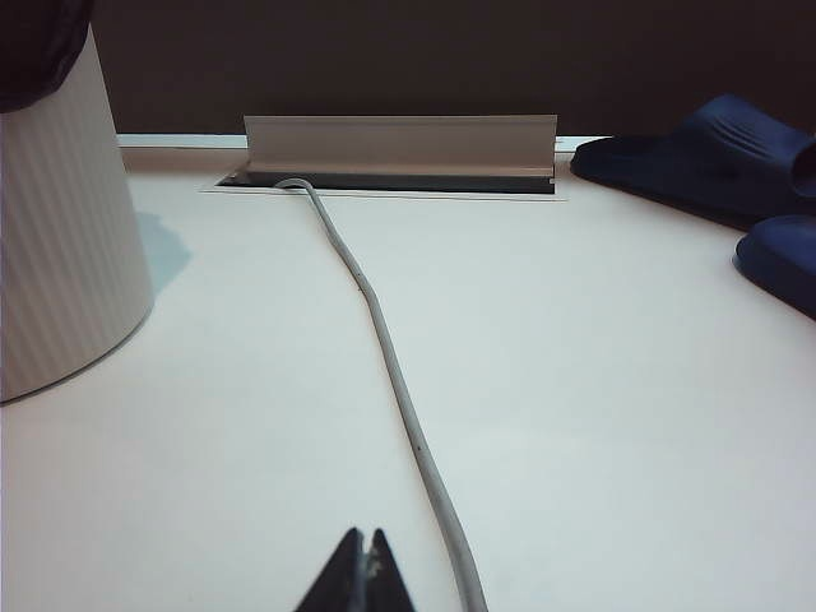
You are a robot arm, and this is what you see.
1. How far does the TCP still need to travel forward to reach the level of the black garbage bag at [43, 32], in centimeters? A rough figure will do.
25cm along the approach axis.
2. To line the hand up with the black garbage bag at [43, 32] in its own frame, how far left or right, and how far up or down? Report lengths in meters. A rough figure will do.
Move 0.18m left and 0.05m up.
